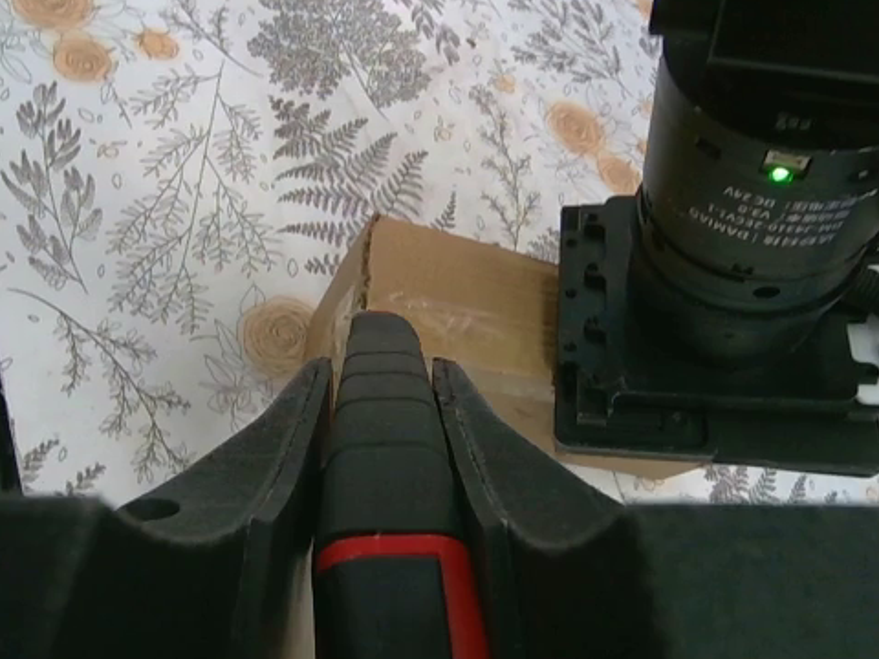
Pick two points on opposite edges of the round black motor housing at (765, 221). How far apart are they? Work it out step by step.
Real size ≈ 5.4 cm
Edges: (643, 177), (863, 258)
Size in pixels = √((863 − 643)² + (258 − 177)²) = 234 px
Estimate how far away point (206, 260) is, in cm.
32.7
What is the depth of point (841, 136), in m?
0.130
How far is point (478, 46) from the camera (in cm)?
45.3
